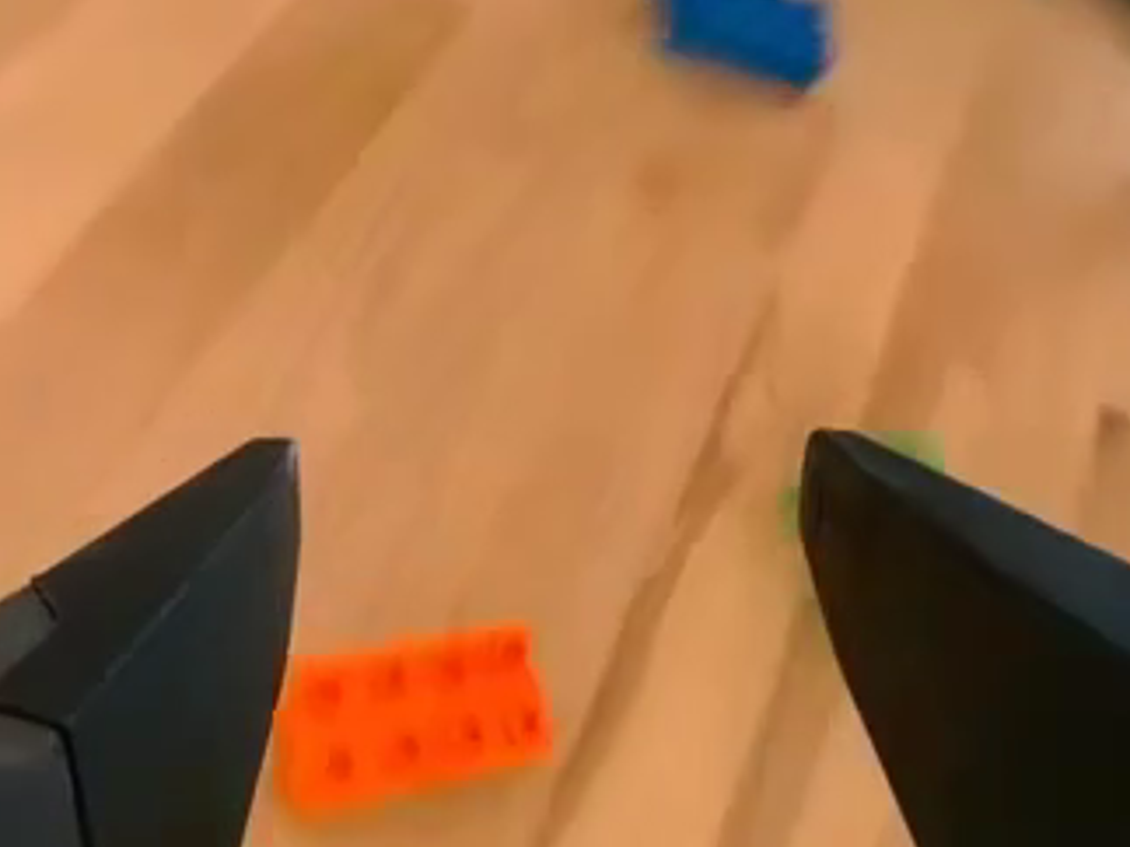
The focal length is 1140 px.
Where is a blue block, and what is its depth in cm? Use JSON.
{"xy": [746, 26], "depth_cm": 41.6}
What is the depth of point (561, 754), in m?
0.29
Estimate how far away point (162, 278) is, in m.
0.31
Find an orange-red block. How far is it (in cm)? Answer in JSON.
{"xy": [414, 715], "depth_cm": 27.6}
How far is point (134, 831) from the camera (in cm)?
6.5
